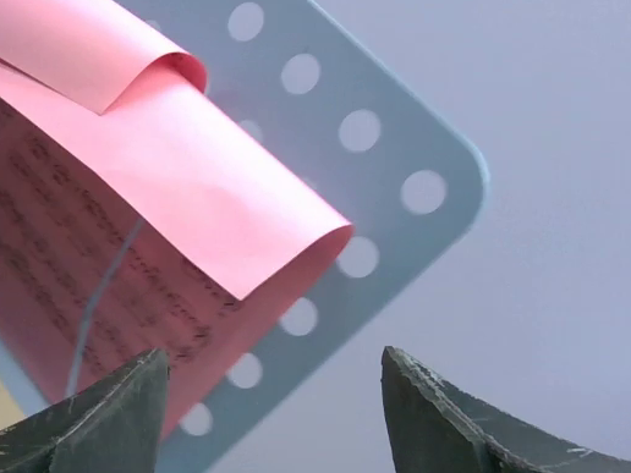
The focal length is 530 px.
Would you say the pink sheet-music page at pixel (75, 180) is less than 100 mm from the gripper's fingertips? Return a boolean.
False

